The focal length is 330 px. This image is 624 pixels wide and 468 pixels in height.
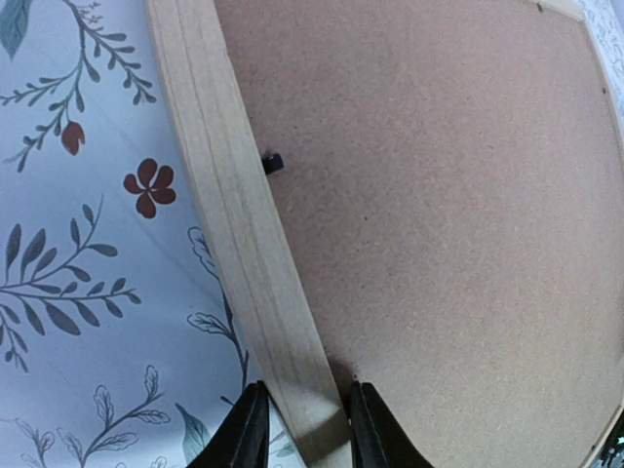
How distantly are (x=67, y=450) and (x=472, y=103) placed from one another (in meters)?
0.214

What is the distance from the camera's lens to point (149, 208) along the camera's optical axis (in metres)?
0.092

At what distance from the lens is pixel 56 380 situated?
79mm

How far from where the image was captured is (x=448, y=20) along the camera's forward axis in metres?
0.126

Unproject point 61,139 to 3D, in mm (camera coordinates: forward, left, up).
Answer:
(81, 77, 28)

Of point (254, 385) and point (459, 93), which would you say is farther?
point (459, 93)

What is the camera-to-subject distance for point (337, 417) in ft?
0.315

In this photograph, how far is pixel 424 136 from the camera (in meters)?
0.120

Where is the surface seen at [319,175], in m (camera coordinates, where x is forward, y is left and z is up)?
(0.108, -0.003, 0.018)

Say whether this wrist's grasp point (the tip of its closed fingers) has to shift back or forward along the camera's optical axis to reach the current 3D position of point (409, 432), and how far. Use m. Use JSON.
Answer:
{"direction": "forward", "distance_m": 0.028}

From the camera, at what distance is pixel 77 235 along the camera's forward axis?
3.30 inches

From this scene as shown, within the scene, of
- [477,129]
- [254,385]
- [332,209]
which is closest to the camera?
[254,385]

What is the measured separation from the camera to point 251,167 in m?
0.090

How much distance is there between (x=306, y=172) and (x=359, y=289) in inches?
1.70

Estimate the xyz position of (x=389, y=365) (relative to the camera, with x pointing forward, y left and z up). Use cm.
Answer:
(11.5, -3.0, -5.1)

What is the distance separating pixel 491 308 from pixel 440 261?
0.041 meters

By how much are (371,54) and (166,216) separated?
0.095 meters

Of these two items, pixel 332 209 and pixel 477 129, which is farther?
pixel 477 129

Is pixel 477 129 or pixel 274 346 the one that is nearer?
pixel 274 346

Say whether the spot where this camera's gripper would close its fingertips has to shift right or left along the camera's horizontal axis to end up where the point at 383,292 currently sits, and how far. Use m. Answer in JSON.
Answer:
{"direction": "right", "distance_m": 0.026}

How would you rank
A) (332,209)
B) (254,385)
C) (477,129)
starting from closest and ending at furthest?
1. (254,385)
2. (332,209)
3. (477,129)

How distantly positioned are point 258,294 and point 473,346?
0.334ft

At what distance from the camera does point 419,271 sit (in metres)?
0.119

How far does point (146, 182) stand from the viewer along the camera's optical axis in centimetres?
9.2

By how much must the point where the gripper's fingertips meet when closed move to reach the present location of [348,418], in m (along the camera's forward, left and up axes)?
(0.006, -0.013, -0.012)

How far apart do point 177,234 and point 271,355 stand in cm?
4.5

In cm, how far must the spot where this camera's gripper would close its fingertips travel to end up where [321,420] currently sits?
1.0
